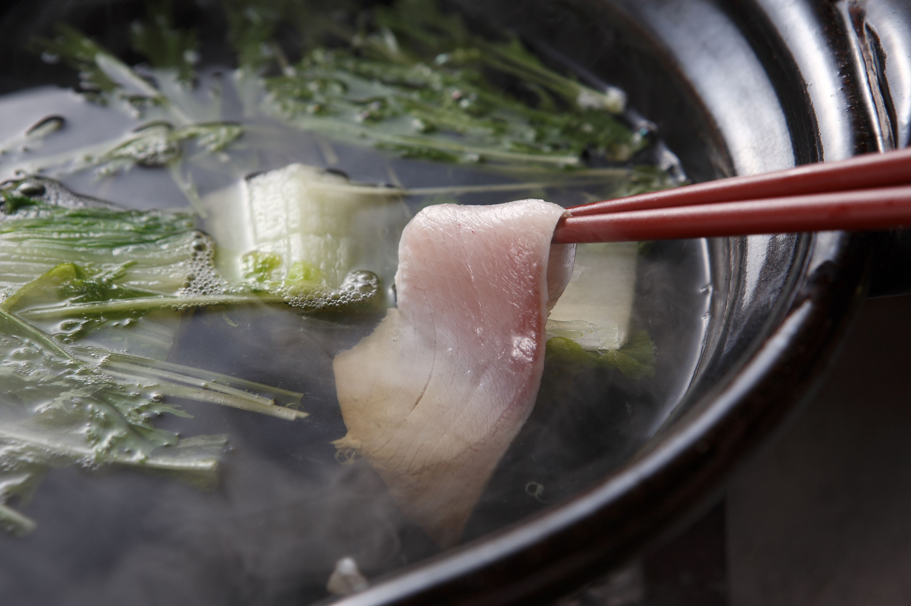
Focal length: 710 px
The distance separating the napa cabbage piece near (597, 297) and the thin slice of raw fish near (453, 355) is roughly 3.6 cm.
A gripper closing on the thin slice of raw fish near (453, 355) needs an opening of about 3.4 cm.
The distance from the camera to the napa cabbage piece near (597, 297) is 15.6 cm.
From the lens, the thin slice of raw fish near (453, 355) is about 14.3 cm away.
